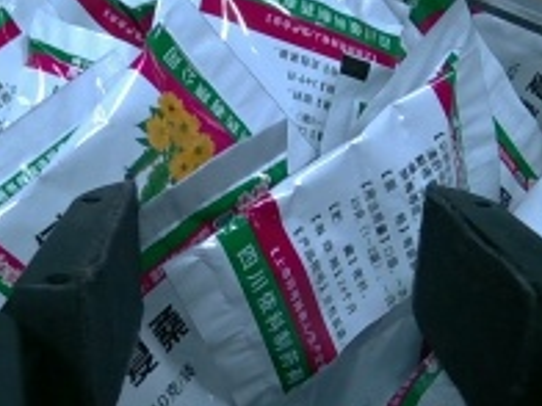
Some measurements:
- How long would a straight line from the yellow flower near x=175, y=133 to the upright sachet near x=322, y=266 be (millimetres)?
- They're about 40mm apart.
- What's the depth of the yellow flower near x=175, y=133 in this frame (millimetres)?
- The depth is 123mm.
- How much distance separates the camera from the spot at x=53, y=203 (millimetres)?
- Approximately 107mm.
- I'd like to know the distance between the spot at x=59, y=62 and the spot at x=460, y=341. (Unit: millimetres)
- I get 103mm.
- Depth estimate for the upright sachet near x=322, y=266, please. (Unit: millimetres)
- 117mm from the camera.
